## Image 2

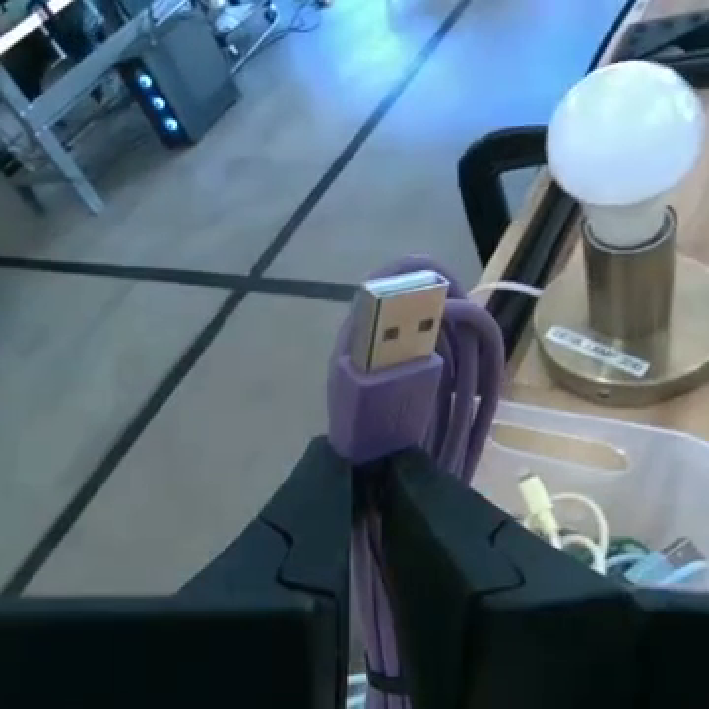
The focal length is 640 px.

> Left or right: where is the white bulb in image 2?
right
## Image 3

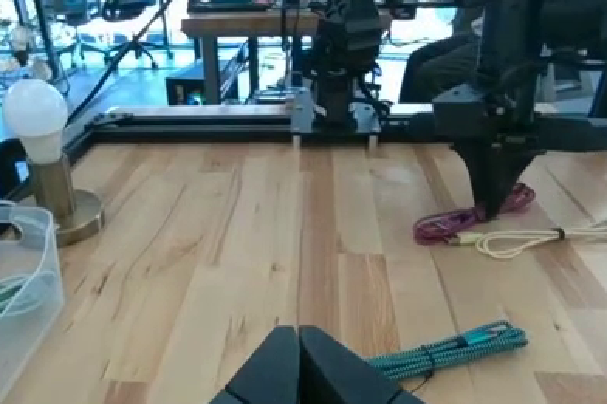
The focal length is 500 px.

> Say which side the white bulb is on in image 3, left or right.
left
